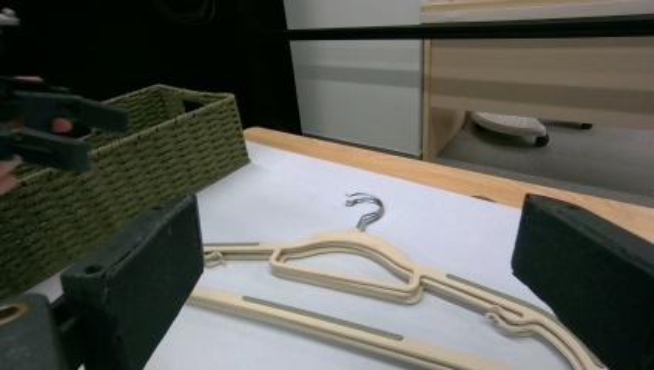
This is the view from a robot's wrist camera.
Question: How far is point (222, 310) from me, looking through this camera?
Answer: Approx. 325 millimetres

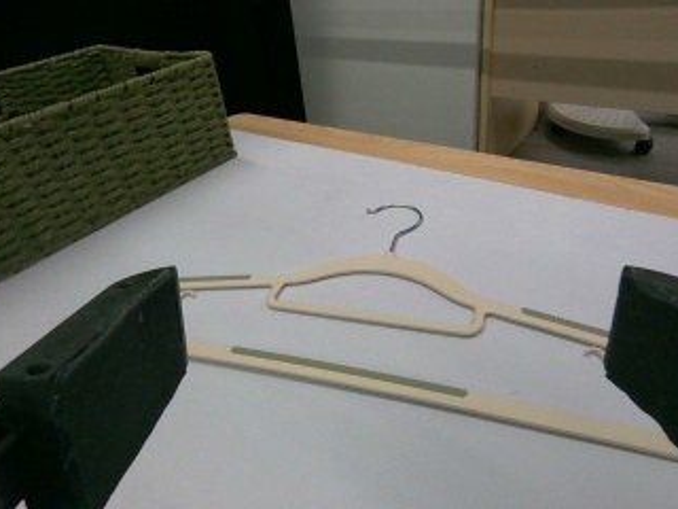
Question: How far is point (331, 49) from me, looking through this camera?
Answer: Approx. 1714 millimetres

